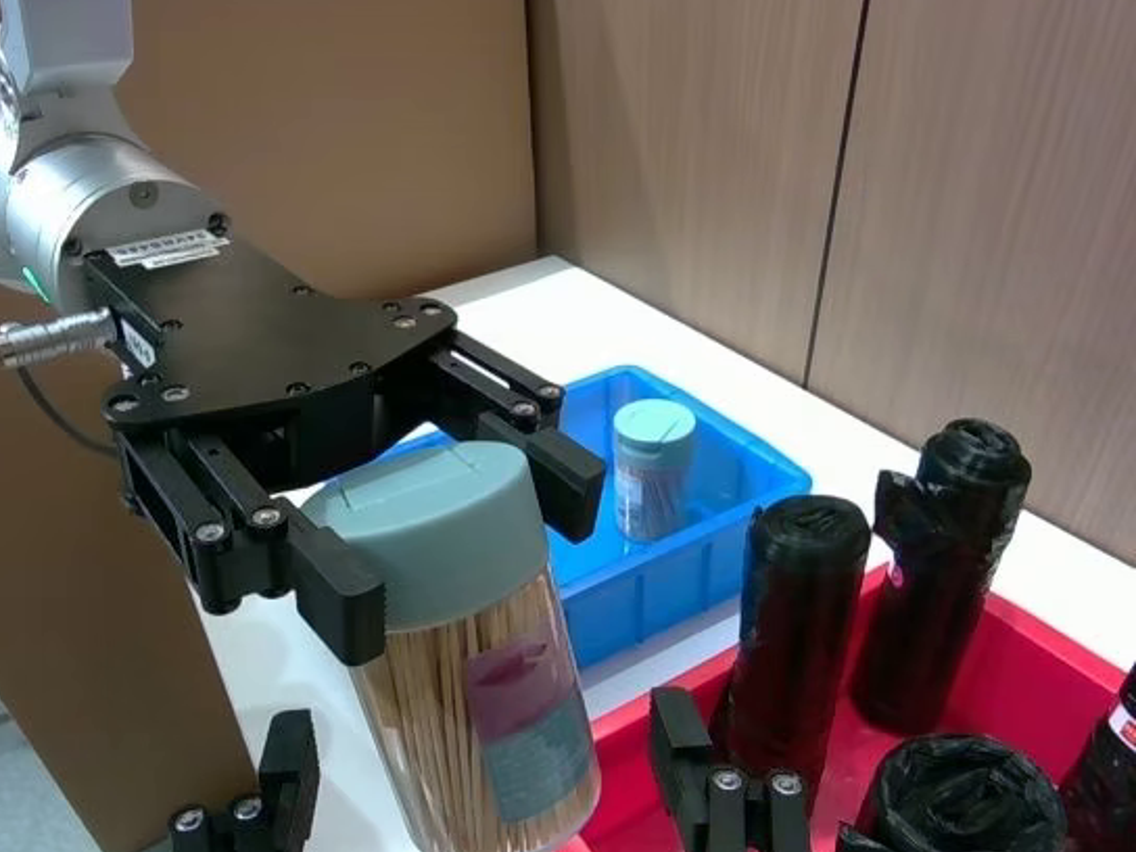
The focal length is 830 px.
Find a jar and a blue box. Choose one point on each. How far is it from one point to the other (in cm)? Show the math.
Jar: pixel (470, 696), depth ~ 15.8 cm
Blue box: pixel (627, 589), depth ~ 43.5 cm
Gap across the image ~ 8.8 cm
Depth gap = 43.5 - 15.8 = 27.7 cm
Distance = sqrt(gap across the image**2 + depth gap**2) = sqrt(8.8**2 + 27.7**2) = 29.1 cm
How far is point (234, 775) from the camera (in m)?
1.102
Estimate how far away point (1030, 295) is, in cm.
48.0
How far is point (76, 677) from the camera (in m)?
0.903
